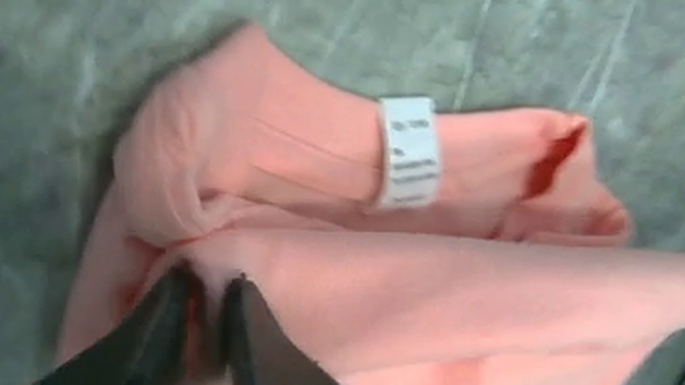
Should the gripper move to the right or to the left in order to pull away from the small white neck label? left
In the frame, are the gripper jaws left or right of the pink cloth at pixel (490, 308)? left
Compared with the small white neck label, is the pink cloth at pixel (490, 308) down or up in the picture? down
